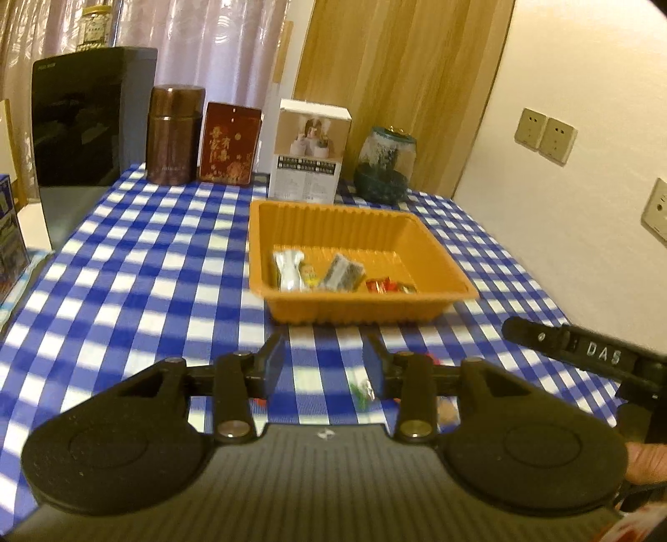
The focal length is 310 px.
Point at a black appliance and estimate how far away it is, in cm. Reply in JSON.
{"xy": [91, 98], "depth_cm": 53.3}
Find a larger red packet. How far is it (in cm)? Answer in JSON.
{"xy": [230, 138], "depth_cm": 54.9}
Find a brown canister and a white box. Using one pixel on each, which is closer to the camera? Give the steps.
Brown canister: at (177, 106), depth ≈ 48.2 cm
White box: at (311, 138), depth ≈ 54.5 cm
Depths: 48.2 < 54.5
Closer to the camera: brown canister
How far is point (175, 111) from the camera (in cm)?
48.5
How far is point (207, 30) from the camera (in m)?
1.067
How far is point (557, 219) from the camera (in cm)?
51.9
